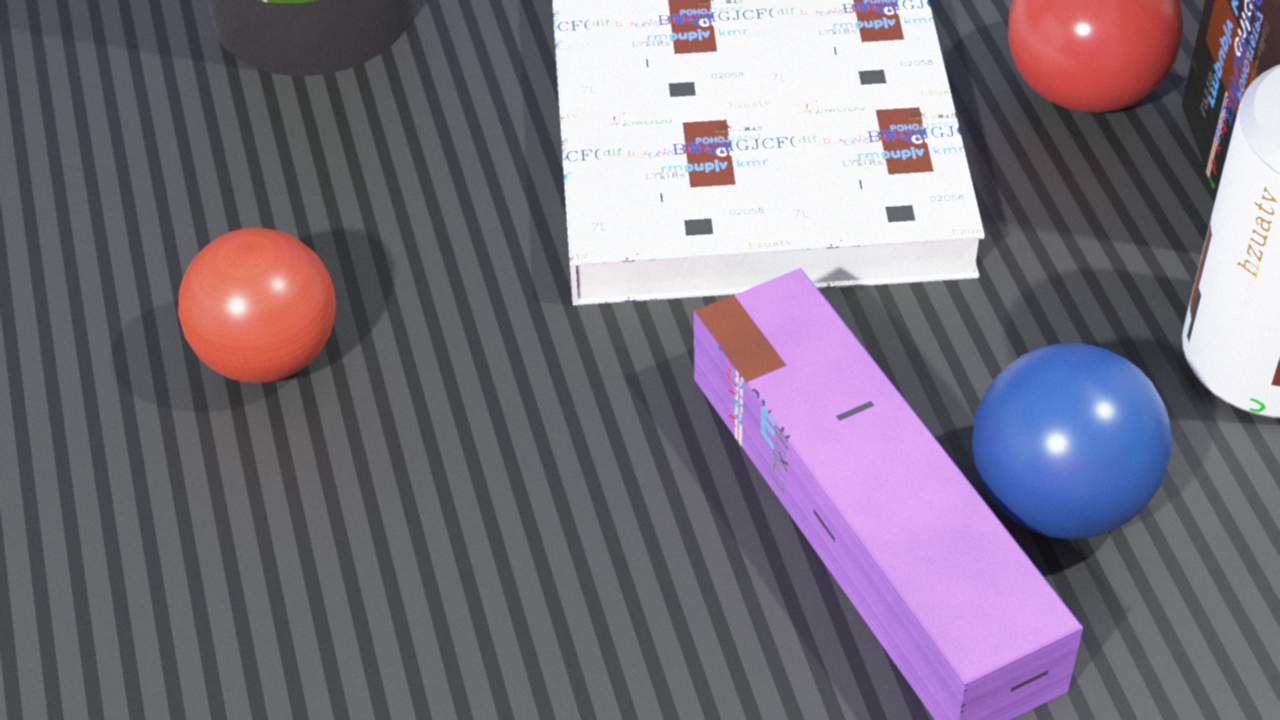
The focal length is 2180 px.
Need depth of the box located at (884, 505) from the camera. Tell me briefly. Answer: The box located at (884, 505) sits 72.0 cm from the camera.
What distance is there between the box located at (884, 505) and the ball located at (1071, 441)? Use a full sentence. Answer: Between the box located at (884, 505) and the ball located at (1071, 441), the distance is 6.4 cm.
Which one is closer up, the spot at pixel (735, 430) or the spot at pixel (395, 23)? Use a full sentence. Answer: Of the two, the spot at pixel (735, 430) and the spot at pixel (395, 23), the one nearest the camera is the spot at pixel (735, 430).
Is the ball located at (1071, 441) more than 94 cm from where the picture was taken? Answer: no
